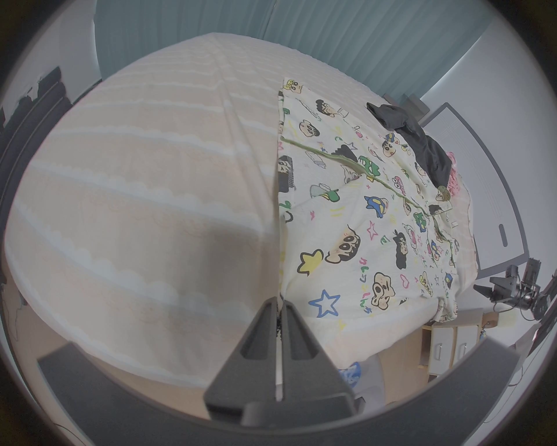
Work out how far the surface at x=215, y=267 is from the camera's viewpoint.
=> I'd say 11.1 cm.
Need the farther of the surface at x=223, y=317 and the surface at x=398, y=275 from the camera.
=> The farther one is the surface at x=398, y=275.
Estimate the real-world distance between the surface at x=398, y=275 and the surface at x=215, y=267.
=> It comes to 20.7 cm.
